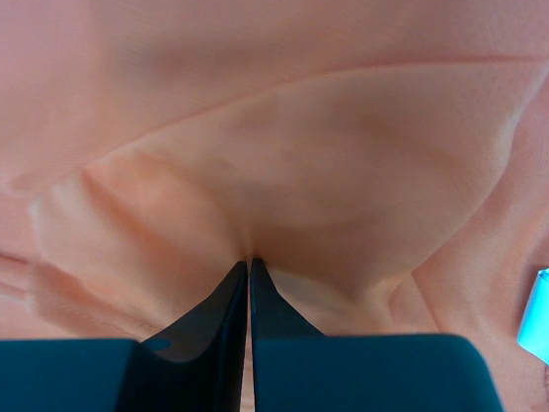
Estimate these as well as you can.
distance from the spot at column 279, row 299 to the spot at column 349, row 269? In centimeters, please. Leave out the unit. 3.5
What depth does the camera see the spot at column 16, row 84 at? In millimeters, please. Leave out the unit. 151
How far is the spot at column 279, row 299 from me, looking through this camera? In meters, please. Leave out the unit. 0.102
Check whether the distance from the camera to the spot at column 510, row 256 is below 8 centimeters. No
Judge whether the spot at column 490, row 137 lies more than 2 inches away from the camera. Yes
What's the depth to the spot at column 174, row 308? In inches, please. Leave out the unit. 6.0
